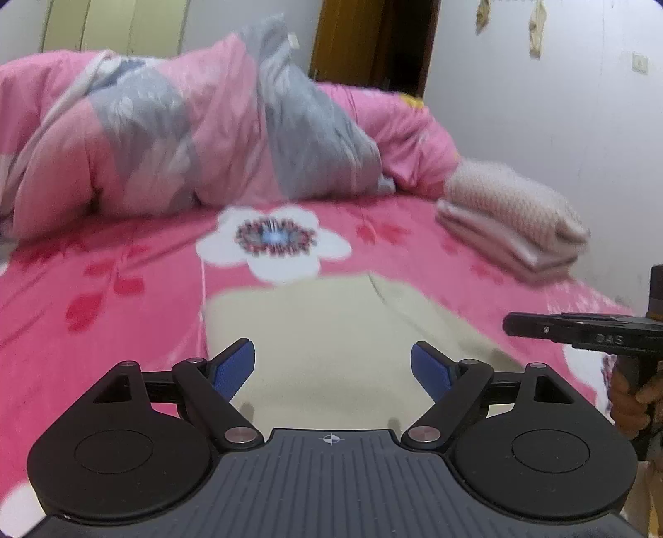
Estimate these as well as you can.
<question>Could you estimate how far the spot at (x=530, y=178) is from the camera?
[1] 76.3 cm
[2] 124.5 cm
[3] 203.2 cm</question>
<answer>2</answer>
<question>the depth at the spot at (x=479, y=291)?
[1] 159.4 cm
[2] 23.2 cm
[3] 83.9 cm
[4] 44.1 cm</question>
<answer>4</answer>
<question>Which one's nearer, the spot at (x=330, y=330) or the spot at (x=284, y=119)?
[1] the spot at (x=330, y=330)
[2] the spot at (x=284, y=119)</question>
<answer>1</answer>
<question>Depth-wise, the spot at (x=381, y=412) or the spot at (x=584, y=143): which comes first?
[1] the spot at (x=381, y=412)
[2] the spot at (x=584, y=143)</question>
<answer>1</answer>
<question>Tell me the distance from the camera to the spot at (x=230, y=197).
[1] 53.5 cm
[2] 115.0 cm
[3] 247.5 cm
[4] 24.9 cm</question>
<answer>1</answer>
